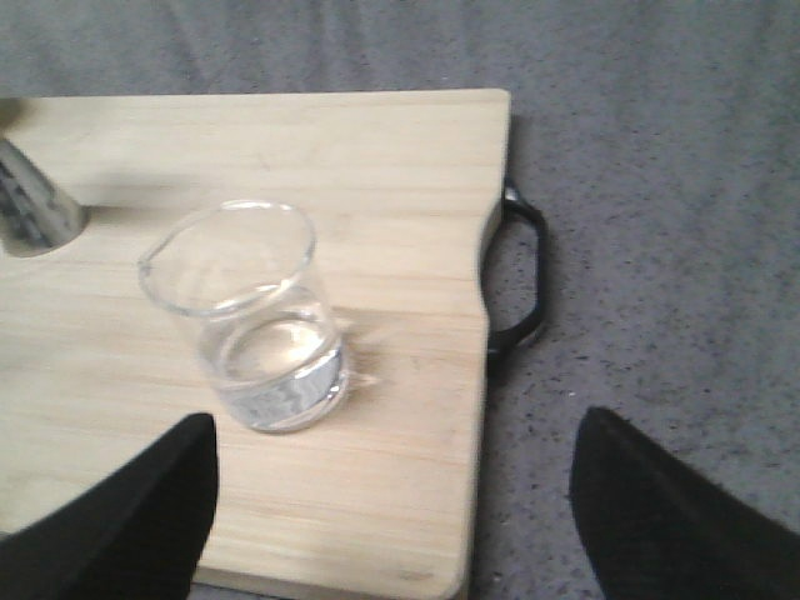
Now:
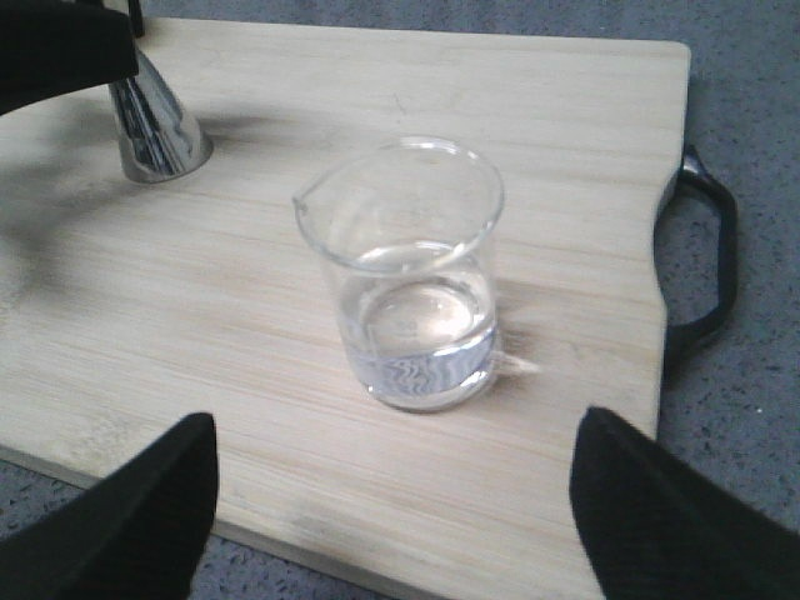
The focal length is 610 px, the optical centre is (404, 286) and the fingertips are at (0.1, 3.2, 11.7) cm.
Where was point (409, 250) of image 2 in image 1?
[249, 294]
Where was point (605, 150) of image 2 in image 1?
[439, 188]
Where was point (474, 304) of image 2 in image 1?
[320, 331]
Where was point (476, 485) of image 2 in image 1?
[332, 487]
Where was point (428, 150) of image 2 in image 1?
[247, 209]
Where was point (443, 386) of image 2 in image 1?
[301, 407]
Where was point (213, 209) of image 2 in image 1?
[90, 275]
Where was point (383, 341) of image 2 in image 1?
[243, 375]
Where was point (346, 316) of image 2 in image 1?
[203, 358]
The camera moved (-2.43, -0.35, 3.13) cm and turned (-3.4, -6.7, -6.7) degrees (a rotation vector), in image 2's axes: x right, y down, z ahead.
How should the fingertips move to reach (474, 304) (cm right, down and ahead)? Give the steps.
Match in image 1: (320, 331)
Lens distortion: small
With the camera's turn undone = (320, 331) rotated by (3.4, 6.7, 6.7) degrees = (389, 289)
Parallax in x = 389 - 474 = -85 px
Pixels from centre = 389 - 404 = -15 px
Depth = (focal length × move right - pixels from centre × move ahead) / parallax = (610 × (-2.43) - (-15) × 3.13) / (-85) = (-1482.3 - (-46.95)) / (-85) = -1435.35 / (-85) = 16.9 cm
Right of the camera = (x - centre x) × depth / focal length = (474 - 404) × 16.9 / 610 = 1.9 cm
Down from the camera = (y - centre y) × depth / focal length = (304 - 286) × 16.9 / 610 = 0.5 cm
From the fingertips = (right, down, depth) - fingertips = (1.9, 0.5, 16.9) - (0.1, 3.2, 11.7) = (1.8, -2.7, 5.2) cm
Between the fingers? no
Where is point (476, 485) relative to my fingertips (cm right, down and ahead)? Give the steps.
Match in image 1: (332, 487)
Lens distortion: small
With the camera's turn undone = (332, 487) rotated by (3.4, 6.7, 6.7) degrees = (384, 441)
Parallax in x = 384 - 476 = -92 px
Pixels from centre = 384 - 404 = -20 px
Depth = (focal length × move right - pixels from centre × move ahead) / parallax = (610 × (-2.43) - (-20) × 3.13) / (-92) = (-1482.3 - (-62.6)) / (-92) = -1419.7 / (-92) = 15.4 cm
Right of the camera = (x - centre x) × depth / focal length = (476 - 404) × 15.4 / 610 = 1.8 cm
Down from the camera = (y - centre y) × depth / focal length = (485 - 286) × 15.4 / 610 = 5.0 cm
From the fingertips = (right, down, depth) - fingertips = (1.8, 5.0, 15.4) - (0.1, 3.2, 11.7) = (1.7, 1.8, 3.7) cm
Between the fingers? no
